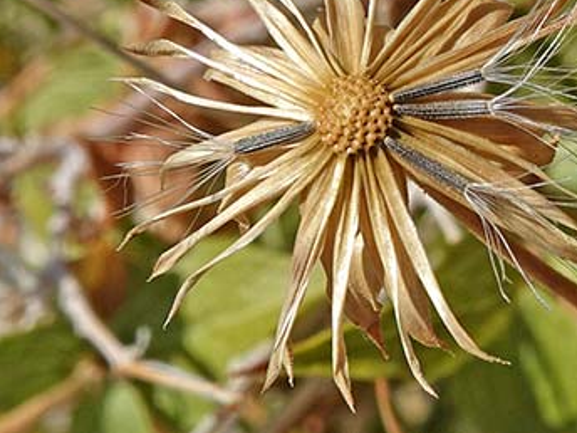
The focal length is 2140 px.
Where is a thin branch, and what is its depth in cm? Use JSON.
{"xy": [83, 307], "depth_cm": 15.4}
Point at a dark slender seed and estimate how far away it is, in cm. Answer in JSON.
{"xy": [445, 109], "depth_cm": 10.7}
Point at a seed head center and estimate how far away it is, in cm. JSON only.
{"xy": [353, 114], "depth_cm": 10.7}
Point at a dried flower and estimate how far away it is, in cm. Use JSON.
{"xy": [383, 138], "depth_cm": 10.7}
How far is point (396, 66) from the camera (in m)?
0.11
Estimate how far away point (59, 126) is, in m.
0.17
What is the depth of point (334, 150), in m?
0.11
